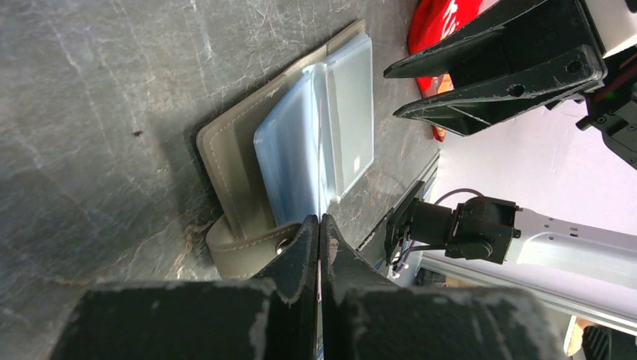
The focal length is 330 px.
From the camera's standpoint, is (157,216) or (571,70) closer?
(157,216)

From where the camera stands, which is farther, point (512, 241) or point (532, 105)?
point (512, 241)

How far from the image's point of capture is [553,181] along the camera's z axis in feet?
2.214

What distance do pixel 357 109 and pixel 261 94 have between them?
0.089m

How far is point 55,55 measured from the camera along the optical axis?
77mm

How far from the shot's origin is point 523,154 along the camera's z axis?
0.688 metres

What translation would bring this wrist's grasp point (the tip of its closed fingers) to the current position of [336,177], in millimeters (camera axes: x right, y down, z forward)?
(10, -21, 61)

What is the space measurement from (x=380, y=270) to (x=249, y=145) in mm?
343

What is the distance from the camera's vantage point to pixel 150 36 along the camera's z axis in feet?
0.316

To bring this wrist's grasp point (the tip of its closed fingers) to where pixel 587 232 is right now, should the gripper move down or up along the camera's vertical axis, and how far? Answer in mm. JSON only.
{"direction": "down", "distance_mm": 47}

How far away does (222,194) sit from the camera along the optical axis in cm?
13.0

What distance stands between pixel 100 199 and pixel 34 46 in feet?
0.135

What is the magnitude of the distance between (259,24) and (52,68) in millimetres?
80

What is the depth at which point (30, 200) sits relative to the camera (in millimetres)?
78

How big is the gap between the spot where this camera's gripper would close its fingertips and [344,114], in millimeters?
78

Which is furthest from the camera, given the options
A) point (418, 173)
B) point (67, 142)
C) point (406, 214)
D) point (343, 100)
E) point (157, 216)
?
point (418, 173)

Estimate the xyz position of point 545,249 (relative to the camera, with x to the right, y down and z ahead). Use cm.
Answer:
(28.2, 8.7, 40.8)

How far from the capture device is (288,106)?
140mm

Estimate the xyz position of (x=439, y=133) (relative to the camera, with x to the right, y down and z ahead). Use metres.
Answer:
(0.212, -0.087, 0.596)

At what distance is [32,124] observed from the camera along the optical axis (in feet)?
0.249

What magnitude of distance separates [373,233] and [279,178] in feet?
0.841

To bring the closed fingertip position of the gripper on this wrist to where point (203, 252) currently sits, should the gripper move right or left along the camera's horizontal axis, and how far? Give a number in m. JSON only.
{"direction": "left", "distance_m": 0.048}

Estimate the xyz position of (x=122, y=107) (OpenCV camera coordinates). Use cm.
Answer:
(-5.8, -2.1, 9.4)

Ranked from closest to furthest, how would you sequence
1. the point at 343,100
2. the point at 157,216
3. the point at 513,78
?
the point at 157,216 → the point at 343,100 → the point at 513,78

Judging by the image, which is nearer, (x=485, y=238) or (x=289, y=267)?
(x=289, y=267)

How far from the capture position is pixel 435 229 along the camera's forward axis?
0.472 meters
